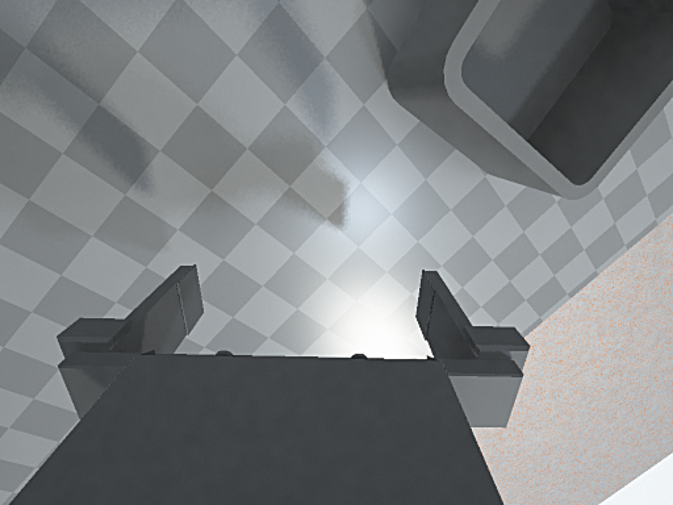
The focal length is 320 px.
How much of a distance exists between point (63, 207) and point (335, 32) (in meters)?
0.15

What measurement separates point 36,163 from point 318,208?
0.13m

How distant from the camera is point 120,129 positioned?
0.14m

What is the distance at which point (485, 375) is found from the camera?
3.18 inches

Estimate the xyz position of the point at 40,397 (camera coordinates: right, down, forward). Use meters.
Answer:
(-0.175, 0.086, 0.187)

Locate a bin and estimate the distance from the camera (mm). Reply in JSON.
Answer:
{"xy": [538, 83], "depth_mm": 171}

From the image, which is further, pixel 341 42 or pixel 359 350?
pixel 359 350

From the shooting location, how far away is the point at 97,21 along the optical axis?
4.87 inches

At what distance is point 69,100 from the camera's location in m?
0.13

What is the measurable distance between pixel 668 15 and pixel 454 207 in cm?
12.3

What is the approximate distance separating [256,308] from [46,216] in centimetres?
11.1

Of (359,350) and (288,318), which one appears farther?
(359,350)

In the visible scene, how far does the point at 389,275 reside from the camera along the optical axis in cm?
20.7

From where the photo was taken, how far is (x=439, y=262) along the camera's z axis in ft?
0.69

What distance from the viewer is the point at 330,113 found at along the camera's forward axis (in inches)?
6.18

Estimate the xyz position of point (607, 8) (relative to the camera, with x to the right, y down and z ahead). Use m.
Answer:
(0.140, -0.126, 0.163)

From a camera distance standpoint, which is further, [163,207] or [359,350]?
[359,350]

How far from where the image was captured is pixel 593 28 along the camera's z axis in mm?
166
